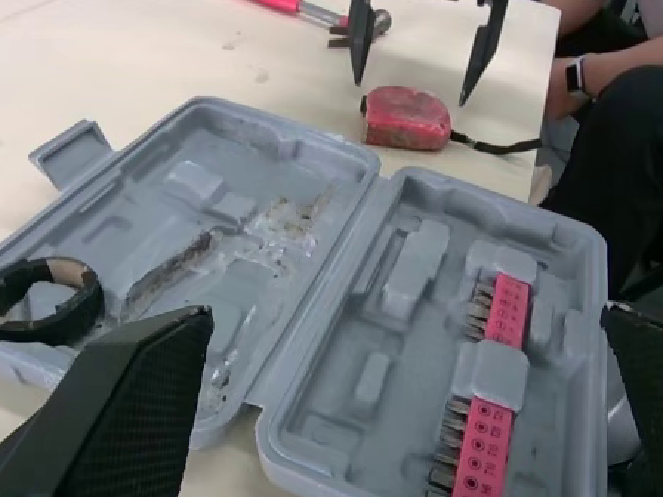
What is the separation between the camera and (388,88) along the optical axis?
414 millimetres

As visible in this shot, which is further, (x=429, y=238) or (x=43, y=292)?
(x=429, y=238)

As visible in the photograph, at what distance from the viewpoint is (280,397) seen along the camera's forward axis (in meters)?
0.208

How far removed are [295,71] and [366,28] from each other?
0.256 feet

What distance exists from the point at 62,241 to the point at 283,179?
11.5 cm

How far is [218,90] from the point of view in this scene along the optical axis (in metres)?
0.409

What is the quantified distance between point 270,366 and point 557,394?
4.69 inches

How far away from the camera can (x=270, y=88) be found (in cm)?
42.2

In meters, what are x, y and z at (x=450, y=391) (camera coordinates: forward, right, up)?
(0.227, 0.047, -0.057)

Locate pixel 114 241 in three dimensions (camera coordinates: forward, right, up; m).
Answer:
(0.268, -0.097, 0.003)

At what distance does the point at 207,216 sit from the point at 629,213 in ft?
2.194

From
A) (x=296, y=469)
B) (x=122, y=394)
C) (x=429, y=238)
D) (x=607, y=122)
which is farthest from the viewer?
(x=607, y=122)

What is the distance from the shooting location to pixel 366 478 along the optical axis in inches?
7.85

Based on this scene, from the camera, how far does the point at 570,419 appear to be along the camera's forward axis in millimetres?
225

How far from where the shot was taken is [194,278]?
0.260 m

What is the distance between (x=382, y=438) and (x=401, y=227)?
4.74 inches

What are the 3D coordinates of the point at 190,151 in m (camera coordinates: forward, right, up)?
(0.331, -0.078, 0.053)

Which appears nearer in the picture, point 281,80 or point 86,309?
point 86,309

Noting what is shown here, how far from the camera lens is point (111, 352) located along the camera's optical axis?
74mm

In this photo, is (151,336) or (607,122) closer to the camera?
(151,336)

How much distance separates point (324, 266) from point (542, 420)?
115 millimetres

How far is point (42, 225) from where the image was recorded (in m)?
0.258

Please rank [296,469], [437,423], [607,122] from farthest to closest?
[607,122] > [437,423] > [296,469]
